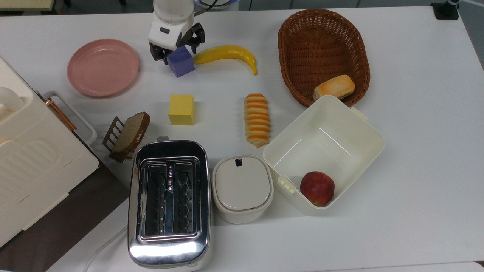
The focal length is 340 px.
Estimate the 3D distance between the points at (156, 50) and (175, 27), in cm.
13.2
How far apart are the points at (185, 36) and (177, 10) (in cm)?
11.0
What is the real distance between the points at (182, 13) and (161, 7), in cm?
4.5
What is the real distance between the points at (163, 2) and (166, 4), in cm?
0.7
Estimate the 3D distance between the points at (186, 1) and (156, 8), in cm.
7.5
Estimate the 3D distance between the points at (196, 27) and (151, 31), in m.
0.161
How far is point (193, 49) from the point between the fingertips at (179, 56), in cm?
4.5
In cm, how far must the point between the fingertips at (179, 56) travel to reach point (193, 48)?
4.9
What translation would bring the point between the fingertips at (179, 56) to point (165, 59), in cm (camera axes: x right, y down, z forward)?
-3.0, 2.0, -4.0
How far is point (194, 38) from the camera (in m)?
0.921
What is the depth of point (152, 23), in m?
0.744
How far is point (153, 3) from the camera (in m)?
0.728
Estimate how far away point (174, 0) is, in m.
0.675
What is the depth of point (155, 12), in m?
0.741
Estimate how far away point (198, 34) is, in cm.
88.1
